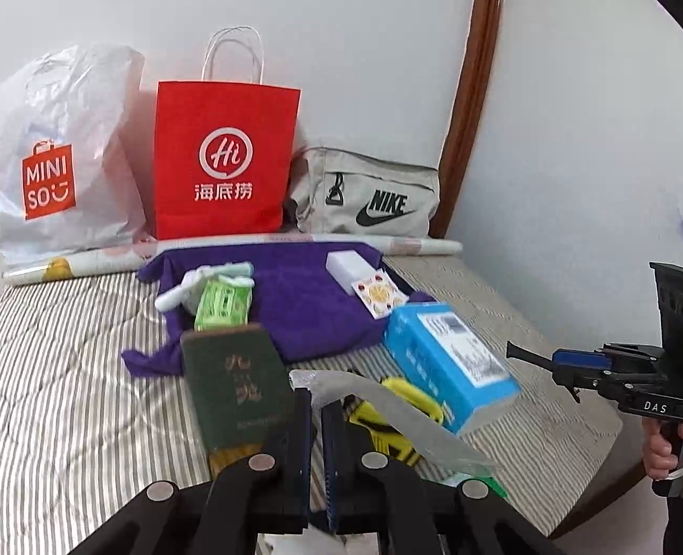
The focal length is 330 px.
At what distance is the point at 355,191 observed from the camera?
594mm

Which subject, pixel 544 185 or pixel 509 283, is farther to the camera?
pixel 509 283

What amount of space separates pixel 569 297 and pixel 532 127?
408mm

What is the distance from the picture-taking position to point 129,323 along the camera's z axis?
0.321m

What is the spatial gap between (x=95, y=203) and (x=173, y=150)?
14.3 cm

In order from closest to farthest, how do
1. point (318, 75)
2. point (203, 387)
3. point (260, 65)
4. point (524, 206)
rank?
point (203, 387)
point (260, 65)
point (318, 75)
point (524, 206)

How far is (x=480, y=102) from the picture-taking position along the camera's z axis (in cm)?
73.1

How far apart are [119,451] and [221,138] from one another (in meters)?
0.440

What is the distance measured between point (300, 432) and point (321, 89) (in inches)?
26.39

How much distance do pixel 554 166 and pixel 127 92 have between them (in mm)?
830

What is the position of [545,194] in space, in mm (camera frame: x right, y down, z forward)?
(479, -207, 637)

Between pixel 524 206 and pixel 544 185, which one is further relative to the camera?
pixel 524 206

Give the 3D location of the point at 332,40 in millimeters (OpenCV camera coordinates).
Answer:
(-6, -493, 540)

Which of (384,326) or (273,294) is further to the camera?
(273,294)

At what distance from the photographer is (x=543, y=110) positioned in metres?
0.591

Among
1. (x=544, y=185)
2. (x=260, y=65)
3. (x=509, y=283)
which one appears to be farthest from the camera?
(x=509, y=283)

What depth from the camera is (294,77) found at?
55.3 centimetres

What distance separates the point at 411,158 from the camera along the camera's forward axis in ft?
2.634

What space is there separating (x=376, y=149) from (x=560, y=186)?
0.444m

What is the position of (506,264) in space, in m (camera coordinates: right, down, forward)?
(0.423, -0.044, 0.754)

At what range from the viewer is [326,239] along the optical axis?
1.792ft

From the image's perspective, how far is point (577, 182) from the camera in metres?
0.559

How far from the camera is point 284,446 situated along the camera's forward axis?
7.7 centimetres
